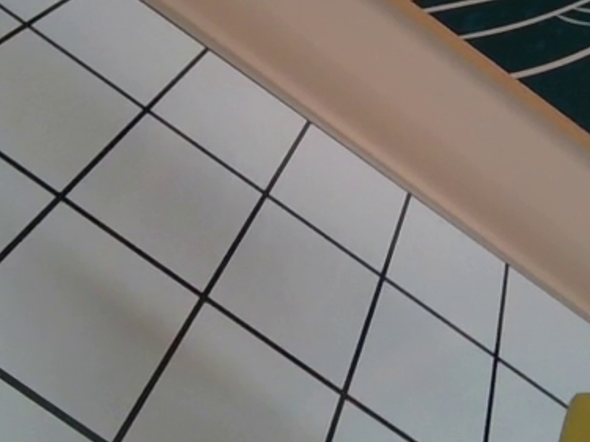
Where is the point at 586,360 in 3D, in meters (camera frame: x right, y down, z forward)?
(0.226, 0.109, 0.506)

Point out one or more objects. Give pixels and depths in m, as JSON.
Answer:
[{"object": "back wall", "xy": [406, 114], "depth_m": 0.510}]

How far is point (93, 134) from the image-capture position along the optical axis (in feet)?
1.252

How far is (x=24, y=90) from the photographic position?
0.373 meters

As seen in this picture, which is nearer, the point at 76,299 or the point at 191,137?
the point at 76,299

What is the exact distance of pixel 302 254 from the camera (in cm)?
41.6

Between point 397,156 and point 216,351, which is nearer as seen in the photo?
point 216,351

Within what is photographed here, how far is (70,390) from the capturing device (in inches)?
11.41

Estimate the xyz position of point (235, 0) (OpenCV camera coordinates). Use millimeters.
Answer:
(-49, -179, 496)

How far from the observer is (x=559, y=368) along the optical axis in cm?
48.4

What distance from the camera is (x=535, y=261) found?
0.558m

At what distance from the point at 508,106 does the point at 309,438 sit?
0.290 metres

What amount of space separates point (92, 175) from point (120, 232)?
0.041 meters

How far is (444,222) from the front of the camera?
51.5 centimetres

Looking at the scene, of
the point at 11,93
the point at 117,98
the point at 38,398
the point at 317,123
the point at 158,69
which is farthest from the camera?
the point at 317,123

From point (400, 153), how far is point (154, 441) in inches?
12.86

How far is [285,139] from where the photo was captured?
0.473 metres

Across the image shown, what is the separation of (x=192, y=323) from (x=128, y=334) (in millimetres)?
39
